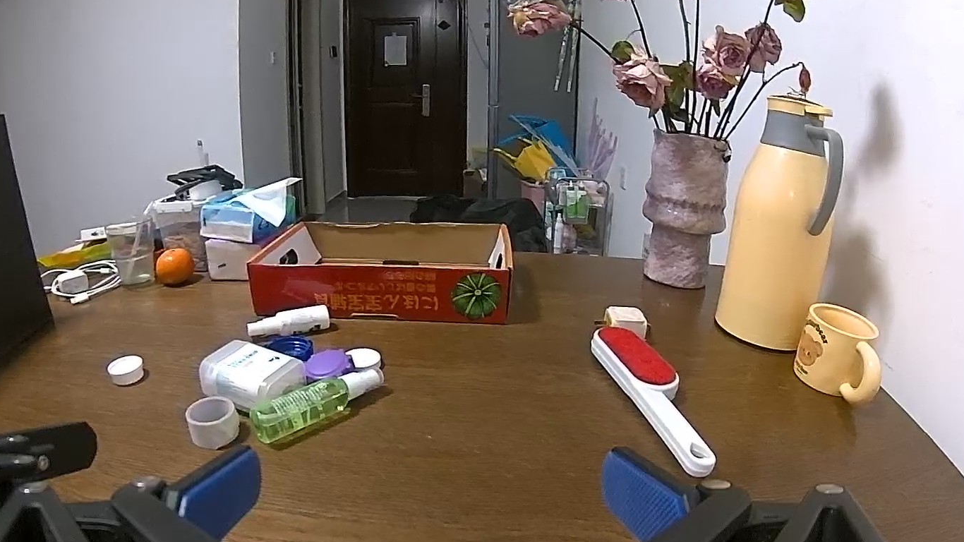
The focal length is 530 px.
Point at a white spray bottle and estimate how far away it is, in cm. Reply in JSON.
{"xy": [290, 322], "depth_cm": 60.2}
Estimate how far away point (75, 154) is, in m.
2.857
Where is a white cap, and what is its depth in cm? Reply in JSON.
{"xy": [124, 371], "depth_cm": 49.9}
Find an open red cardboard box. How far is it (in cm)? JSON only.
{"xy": [382, 293], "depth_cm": 63.7}
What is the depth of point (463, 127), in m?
4.769
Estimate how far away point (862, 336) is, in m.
0.432
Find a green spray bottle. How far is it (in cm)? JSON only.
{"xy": [310, 407], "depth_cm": 43.8}
